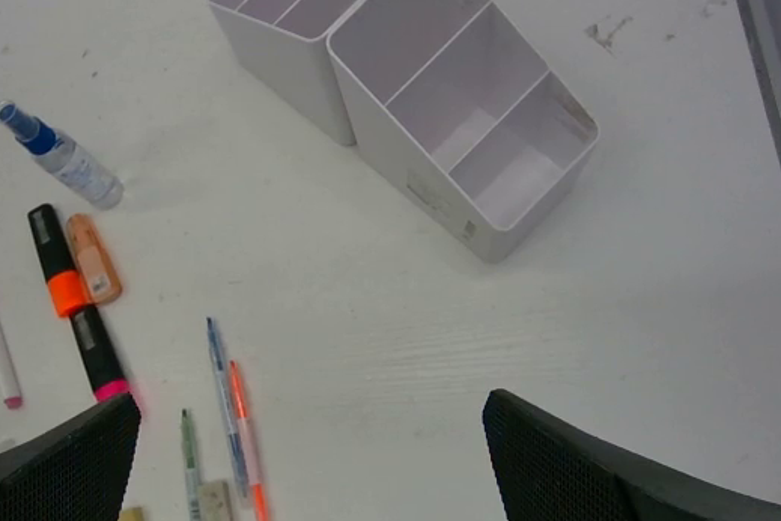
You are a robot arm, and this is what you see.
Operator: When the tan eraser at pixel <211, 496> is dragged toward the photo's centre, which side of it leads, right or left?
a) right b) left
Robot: a)
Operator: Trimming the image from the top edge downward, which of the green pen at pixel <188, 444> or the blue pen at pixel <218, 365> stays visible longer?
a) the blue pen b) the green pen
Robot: b)
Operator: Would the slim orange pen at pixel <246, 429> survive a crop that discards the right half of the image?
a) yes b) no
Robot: a)
